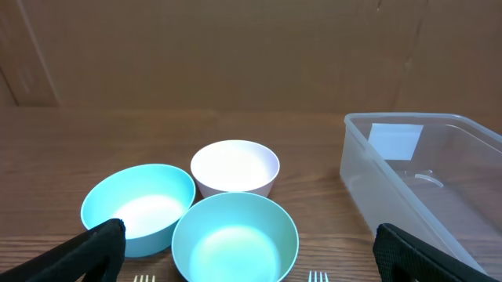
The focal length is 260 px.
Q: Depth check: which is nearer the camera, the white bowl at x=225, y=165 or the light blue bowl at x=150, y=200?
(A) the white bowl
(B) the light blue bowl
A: B
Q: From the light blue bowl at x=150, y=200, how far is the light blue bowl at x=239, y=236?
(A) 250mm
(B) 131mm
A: B
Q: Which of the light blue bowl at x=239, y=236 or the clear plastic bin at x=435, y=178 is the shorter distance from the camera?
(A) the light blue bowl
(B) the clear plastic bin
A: A
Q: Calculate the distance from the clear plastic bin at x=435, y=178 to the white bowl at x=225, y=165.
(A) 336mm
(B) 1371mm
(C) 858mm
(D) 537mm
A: A
